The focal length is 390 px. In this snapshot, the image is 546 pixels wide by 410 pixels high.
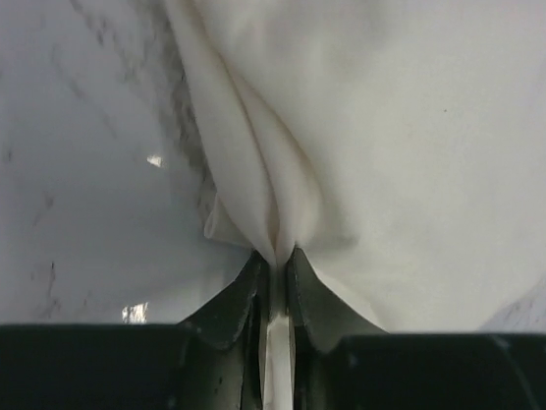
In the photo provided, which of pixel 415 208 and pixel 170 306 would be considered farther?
pixel 415 208

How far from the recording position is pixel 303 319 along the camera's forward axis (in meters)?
0.08

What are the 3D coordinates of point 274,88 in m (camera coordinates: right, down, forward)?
(0.001, -0.040, 0.132)

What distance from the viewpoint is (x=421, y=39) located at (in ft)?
0.55

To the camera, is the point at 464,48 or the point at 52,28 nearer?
the point at 52,28

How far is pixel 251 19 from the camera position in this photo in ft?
0.40

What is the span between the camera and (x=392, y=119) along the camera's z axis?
0.17m

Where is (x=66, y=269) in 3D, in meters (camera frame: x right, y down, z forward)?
(-0.062, 0.019, 0.115)

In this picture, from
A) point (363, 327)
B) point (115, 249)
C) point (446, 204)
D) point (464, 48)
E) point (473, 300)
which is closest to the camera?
point (363, 327)

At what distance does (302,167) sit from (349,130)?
0.03 m

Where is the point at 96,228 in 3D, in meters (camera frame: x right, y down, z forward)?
(-0.053, 0.007, 0.116)

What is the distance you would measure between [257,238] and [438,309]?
16.0 centimetres

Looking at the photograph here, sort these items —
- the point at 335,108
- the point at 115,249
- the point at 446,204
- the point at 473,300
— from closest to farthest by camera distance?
the point at 115,249
the point at 335,108
the point at 446,204
the point at 473,300

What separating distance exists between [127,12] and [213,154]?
4.7 centimetres

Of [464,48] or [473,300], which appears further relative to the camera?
[473,300]

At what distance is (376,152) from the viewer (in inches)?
6.79

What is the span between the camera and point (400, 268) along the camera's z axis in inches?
8.02

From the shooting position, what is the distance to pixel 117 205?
118 millimetres

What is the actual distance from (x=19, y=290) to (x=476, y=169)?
0.752 ft

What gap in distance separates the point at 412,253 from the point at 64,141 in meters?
0.17

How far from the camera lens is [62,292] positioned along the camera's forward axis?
4.59 inches

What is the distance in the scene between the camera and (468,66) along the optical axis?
7.59 inches

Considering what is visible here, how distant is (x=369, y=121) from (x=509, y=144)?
12.9 centimetres
